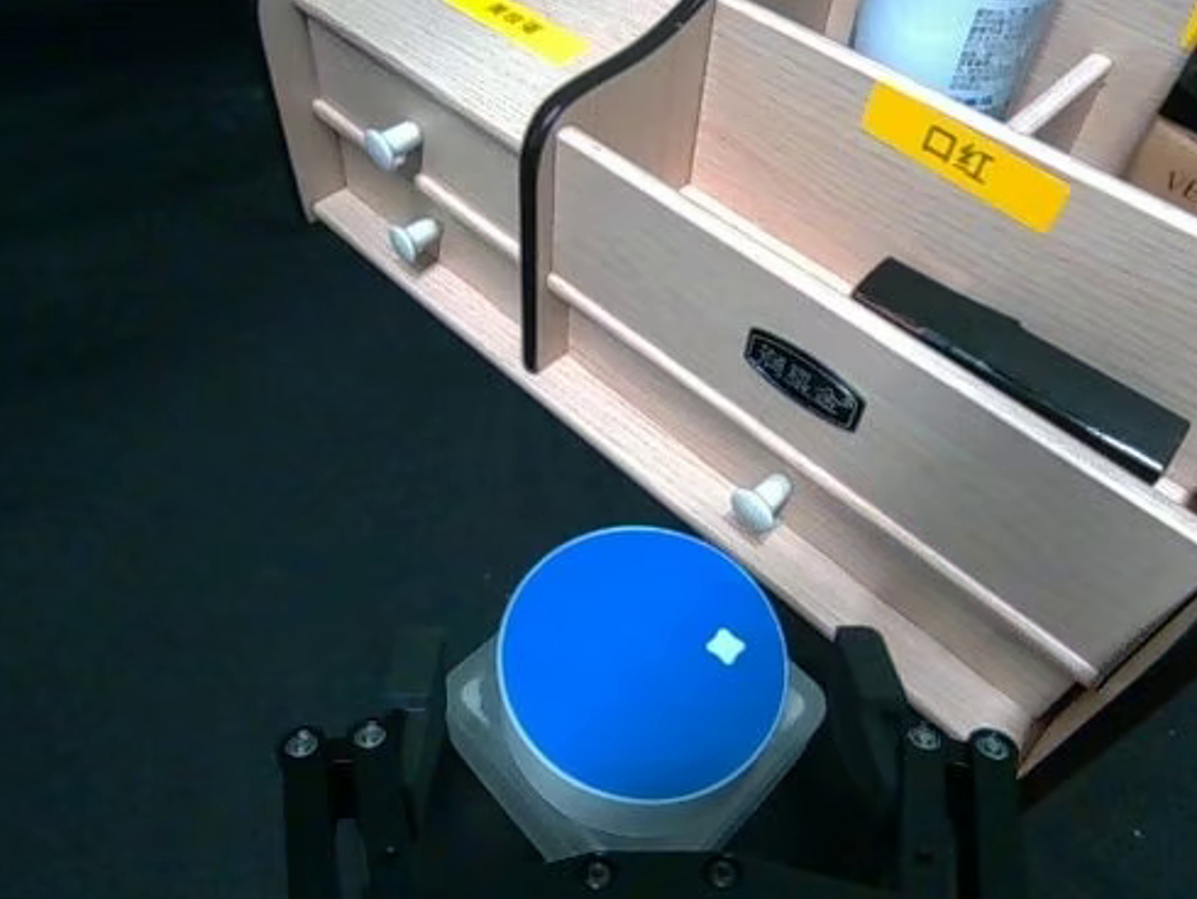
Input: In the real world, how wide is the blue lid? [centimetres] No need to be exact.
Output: 5
